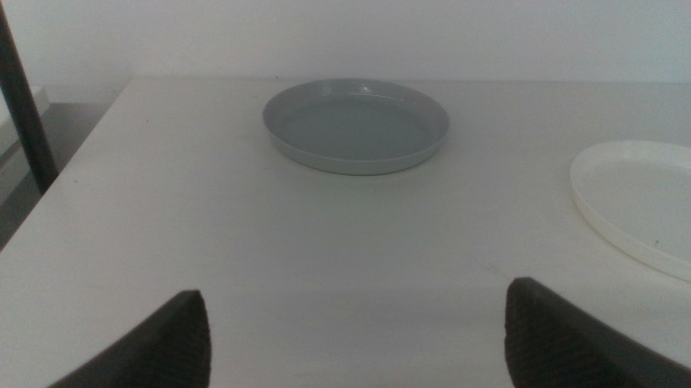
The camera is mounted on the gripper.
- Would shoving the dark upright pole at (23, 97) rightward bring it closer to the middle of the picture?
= yes
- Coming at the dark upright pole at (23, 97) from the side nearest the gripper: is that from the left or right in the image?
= right
